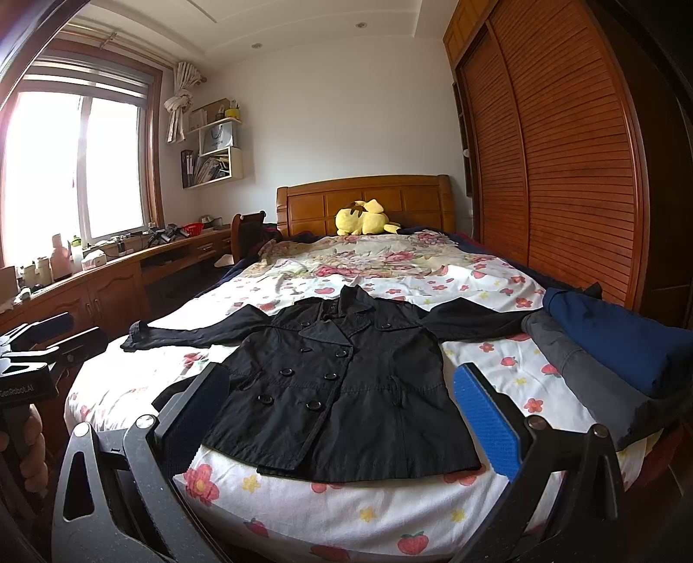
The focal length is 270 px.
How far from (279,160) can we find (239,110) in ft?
2.223

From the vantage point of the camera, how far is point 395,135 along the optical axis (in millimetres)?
1868

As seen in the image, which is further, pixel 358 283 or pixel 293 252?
pixel 293 252

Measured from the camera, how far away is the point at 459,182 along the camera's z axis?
1.922m

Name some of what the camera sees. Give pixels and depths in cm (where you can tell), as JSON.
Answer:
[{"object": "navy garment", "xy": [614, 338]}, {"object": "orange-brown wooden headboard", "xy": [364, 195], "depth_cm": 197.0}, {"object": "grey garment", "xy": [576, 373]}]

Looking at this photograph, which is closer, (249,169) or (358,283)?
(358,283)

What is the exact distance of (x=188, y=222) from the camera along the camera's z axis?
207.9 centimetres

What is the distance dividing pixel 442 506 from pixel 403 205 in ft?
6.559

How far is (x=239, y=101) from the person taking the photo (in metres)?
1.863

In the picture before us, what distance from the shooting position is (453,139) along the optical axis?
180.5 centimetres

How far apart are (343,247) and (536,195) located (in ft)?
3.899

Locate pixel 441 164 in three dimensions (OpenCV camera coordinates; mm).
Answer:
(844, -1029, 1897)

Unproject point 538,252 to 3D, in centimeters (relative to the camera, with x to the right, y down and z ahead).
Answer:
(84.7, -16.0, 88.6)

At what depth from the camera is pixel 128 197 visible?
1476mm

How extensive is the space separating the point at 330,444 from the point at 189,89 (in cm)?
293.1

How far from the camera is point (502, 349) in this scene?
47.0cm

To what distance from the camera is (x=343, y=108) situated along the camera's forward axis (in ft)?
6.031

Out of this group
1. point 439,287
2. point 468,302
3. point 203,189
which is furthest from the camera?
point 203,189
